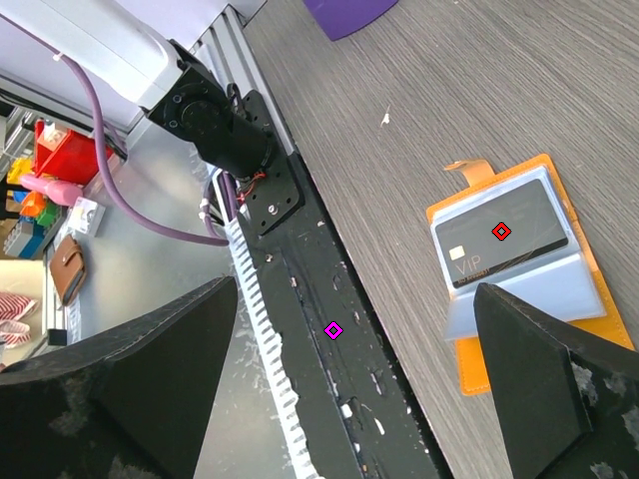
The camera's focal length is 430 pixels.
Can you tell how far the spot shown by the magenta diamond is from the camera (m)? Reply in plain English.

Close to 0.392 metres.

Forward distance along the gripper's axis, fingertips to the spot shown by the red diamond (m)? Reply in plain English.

0.121 metres more.

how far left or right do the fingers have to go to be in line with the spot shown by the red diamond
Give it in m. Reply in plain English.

0.105 metres right, approximately.

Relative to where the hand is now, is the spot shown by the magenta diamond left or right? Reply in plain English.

Left!

